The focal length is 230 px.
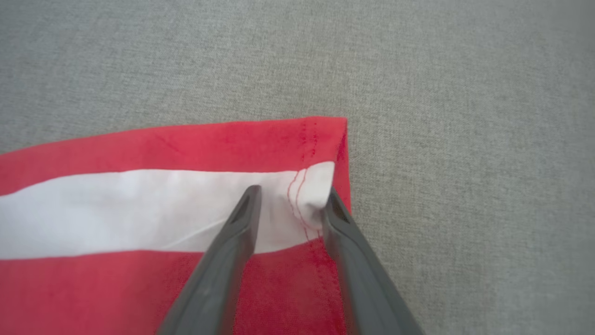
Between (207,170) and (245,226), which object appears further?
(207,170)

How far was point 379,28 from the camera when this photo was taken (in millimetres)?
132

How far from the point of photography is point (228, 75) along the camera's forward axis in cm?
12.2

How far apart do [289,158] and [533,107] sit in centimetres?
14.3

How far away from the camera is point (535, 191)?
0.112m

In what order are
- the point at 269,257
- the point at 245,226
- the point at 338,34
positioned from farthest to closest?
the point at 338,34
the point at 269,257
the point at 245,226

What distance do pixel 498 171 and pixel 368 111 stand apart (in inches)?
2.90

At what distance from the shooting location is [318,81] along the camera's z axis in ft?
0.401

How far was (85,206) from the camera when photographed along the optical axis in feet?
0.347

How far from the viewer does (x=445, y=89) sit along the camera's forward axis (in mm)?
123

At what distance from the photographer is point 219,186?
0.109m

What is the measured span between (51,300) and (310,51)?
180 mm

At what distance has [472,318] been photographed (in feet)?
0.330

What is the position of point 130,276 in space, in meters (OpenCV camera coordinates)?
(-0.077, 0.042, 0.102)

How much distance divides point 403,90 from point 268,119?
0.247ft

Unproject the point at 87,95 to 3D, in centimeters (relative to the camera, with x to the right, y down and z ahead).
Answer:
(-11.7, -5.0, 12.0)

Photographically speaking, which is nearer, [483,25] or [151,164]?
[151,164]

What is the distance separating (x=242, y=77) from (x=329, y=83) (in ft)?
0.156

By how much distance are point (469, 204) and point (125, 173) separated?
0.560ft

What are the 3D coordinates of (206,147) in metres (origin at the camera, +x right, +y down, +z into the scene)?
(-0.046, -0.019, 0.114)

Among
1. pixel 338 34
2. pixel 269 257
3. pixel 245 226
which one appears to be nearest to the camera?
pixel 245 226

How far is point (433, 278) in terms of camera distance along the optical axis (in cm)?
10.3

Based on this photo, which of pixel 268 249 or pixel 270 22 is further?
pixel 270 22
